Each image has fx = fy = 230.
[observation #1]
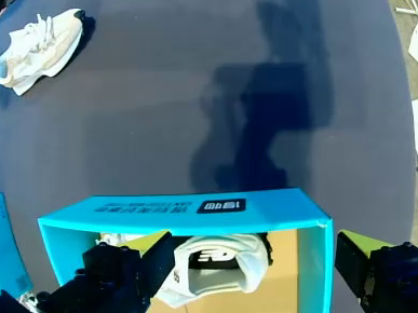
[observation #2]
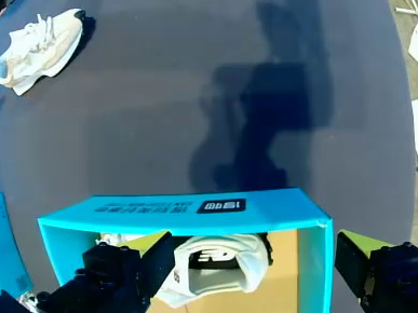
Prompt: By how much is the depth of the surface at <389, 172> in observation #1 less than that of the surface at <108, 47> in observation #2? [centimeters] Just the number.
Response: 7.0

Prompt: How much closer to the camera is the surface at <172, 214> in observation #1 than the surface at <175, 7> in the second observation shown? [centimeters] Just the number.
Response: 7.9

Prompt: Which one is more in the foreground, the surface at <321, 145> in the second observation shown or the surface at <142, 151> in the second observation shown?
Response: surface at <321, 145> in the second observation shown

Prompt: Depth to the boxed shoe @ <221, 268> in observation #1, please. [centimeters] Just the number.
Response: 29.8

